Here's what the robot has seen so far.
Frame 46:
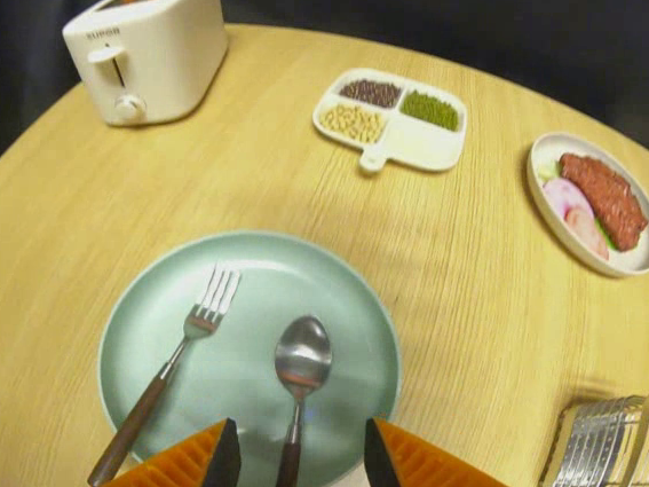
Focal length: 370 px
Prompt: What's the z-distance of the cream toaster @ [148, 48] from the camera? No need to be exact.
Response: 11 in

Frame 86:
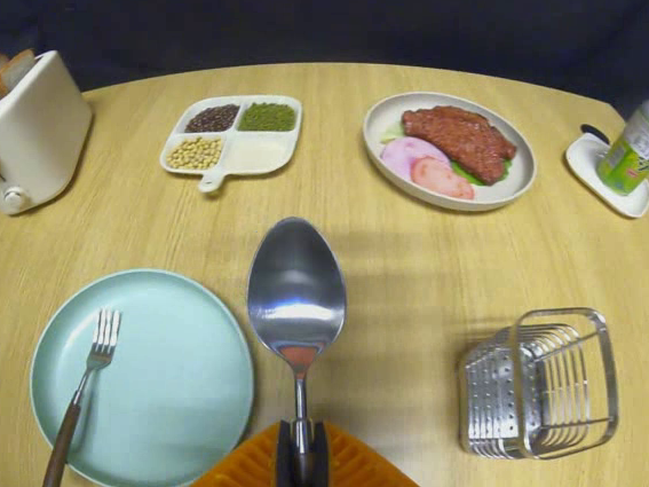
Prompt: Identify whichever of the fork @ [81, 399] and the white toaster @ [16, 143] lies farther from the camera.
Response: the white toaster

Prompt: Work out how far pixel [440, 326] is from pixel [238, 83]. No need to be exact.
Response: 21 in

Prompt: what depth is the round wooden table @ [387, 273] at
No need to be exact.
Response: 13 in

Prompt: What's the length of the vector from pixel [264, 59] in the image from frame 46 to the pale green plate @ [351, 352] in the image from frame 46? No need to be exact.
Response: 19 in

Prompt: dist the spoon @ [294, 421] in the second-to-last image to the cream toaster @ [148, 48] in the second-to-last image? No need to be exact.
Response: 15 in

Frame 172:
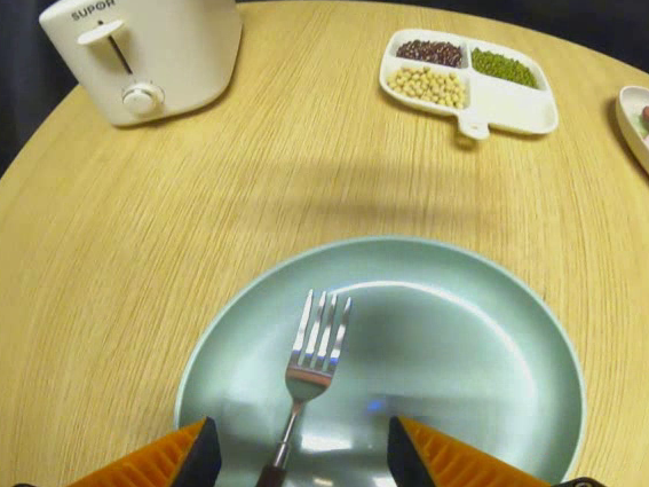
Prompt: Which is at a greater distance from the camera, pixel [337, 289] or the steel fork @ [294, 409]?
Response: pixel [337, 289]

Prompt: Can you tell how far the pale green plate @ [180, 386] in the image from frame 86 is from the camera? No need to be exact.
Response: 10 in

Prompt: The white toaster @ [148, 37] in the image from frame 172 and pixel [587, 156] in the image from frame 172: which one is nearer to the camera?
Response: the white toaster @ [148, 37] in the image from frame 172

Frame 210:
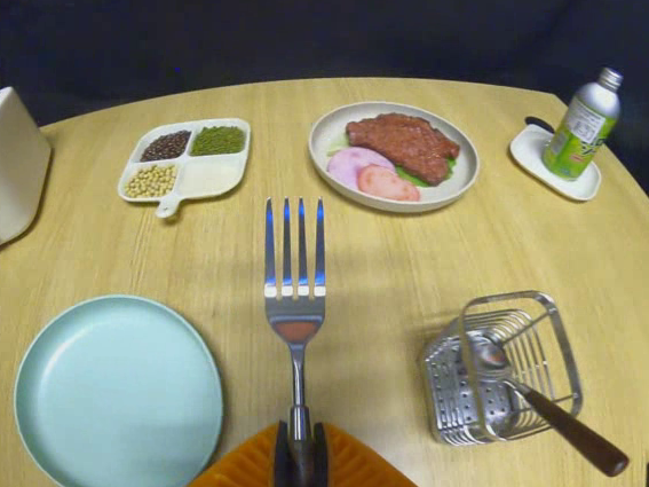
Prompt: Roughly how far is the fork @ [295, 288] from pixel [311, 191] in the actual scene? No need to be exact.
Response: 11 in

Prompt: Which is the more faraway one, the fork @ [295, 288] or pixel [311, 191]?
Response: pixel [311, 191]

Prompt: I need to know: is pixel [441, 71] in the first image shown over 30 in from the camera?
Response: nope

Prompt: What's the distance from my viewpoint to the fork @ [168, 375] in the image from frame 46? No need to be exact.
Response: 9 in

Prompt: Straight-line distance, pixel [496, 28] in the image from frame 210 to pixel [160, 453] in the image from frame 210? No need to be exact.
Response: 35 in

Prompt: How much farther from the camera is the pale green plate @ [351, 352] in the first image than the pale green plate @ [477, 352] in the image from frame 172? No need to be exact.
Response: 3 in

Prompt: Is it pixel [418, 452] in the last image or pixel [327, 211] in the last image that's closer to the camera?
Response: pixel [418, 452] in the last image

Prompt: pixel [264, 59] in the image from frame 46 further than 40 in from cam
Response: nope

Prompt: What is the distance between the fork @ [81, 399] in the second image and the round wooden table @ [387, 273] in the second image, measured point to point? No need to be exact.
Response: 12 in

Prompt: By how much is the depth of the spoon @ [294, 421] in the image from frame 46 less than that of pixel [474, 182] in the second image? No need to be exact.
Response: 7 in

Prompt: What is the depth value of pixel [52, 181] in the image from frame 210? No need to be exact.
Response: 18 in

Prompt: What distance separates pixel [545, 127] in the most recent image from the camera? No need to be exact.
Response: 21 in

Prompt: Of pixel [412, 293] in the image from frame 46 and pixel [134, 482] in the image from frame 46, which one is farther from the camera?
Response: pixel [412, 293] in the image from frame 46

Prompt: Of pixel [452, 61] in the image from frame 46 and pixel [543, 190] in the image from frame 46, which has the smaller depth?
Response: pixel [543, 190] in the image from frame 46

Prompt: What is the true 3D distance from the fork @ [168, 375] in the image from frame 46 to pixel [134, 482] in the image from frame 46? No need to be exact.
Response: 6 in

